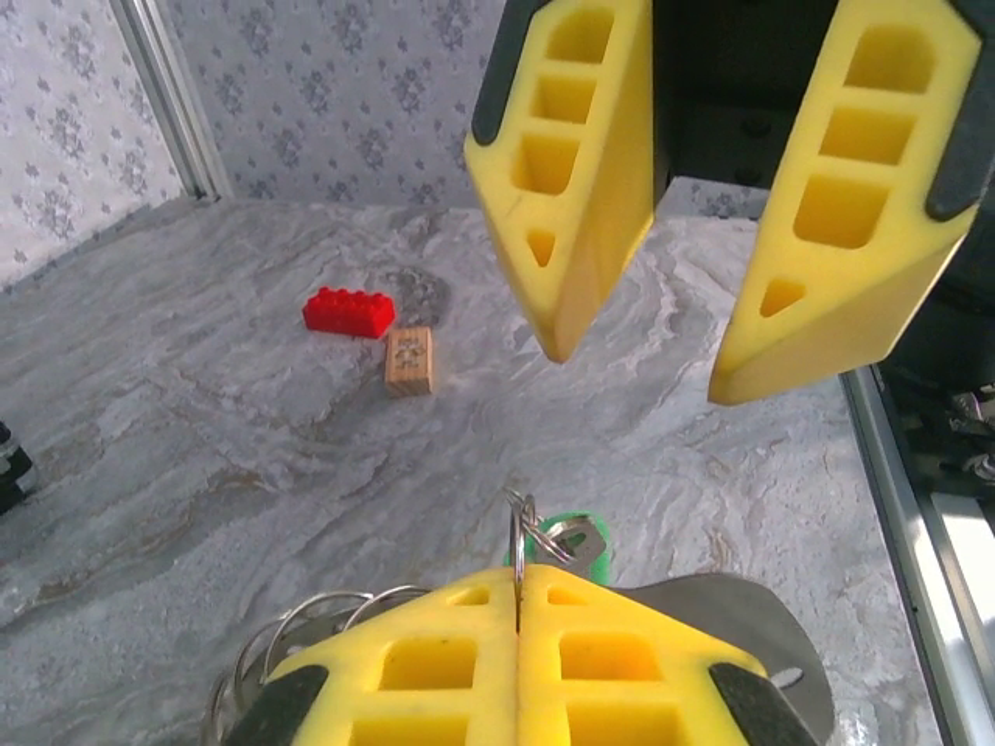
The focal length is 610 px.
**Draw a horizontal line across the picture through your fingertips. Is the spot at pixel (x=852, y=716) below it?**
Yep.

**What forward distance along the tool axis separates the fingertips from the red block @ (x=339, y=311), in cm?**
The red block @ (x=339, y=311): 37.0 cm.

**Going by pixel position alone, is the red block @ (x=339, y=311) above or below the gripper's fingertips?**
The red block @ (x=339, y=311) appears above the gripper's fingertips in the picture.

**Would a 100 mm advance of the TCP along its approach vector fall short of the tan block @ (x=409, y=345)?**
yep

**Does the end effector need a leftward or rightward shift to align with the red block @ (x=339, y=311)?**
Left for the red block @ (x=339, y=311).

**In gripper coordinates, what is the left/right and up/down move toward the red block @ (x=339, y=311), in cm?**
It's 13.2 cm left and 8.6 cm down.

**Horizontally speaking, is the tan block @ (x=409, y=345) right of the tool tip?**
nope

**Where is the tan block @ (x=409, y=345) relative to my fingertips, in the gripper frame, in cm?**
Move the gripper 7.2 cm left, 9.6 cm down and 32.8 cm forward.

